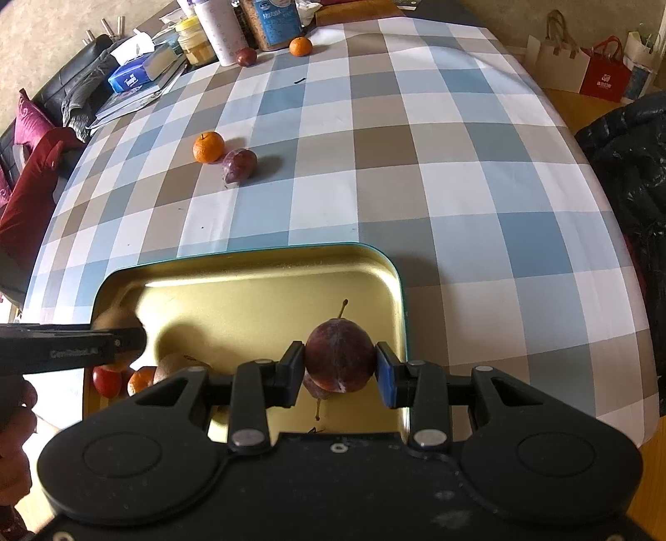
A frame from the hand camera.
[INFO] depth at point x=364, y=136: 31.7 cm
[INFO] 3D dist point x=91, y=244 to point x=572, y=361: 57.9 cm
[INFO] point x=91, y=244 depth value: 34.2 cm
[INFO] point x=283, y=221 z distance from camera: 28.8 cm
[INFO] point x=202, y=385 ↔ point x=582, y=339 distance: 26.6 cm
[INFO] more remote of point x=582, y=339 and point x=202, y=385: point x=582, y=339
